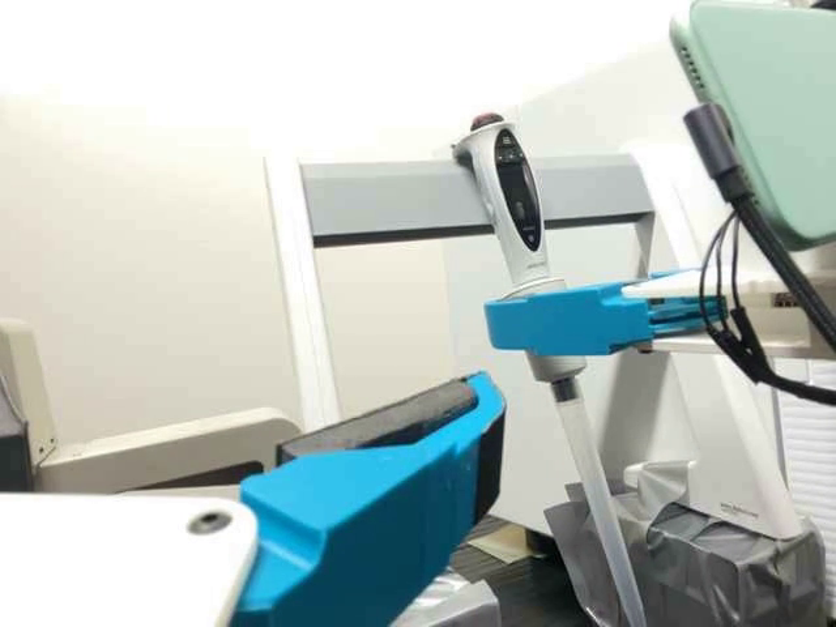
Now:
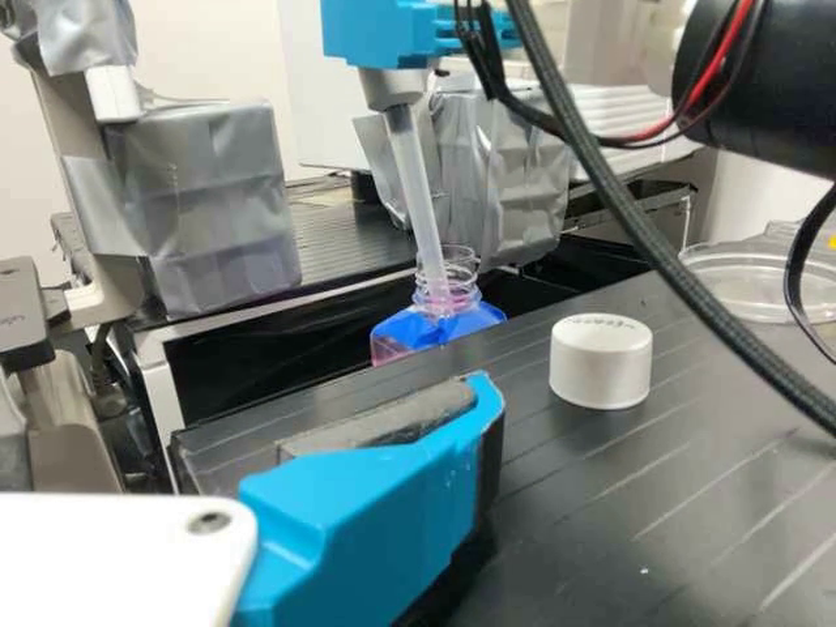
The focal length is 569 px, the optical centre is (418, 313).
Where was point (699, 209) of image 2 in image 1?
out of view
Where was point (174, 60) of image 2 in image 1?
[346, 375]
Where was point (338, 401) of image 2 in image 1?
out of view
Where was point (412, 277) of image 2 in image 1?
out of view
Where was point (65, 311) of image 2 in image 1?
out of view
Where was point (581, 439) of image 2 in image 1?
out of view
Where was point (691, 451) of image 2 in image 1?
out of view
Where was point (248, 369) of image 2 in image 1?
out of view
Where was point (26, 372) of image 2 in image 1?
out of view
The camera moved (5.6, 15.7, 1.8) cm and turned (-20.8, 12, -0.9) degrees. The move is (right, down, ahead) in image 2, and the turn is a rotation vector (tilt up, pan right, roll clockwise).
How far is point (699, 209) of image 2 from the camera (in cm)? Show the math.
Same point in image 1: out of view, so can't triangulate
Estimated depth ≈ 71.4 cm
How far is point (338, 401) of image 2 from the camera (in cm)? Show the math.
Same point in image 1: out of view, so can't triangulate
Estimated depth ≈ 24.3 cm
